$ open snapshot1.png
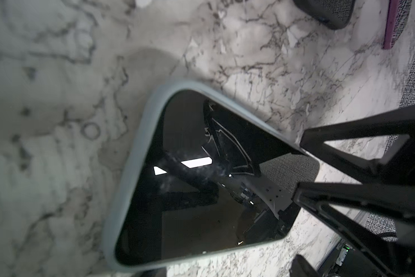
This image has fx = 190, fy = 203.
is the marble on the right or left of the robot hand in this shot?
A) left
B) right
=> A)
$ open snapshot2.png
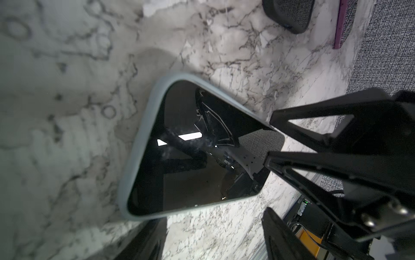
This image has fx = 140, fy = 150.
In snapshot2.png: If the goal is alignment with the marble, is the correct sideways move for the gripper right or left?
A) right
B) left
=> B)
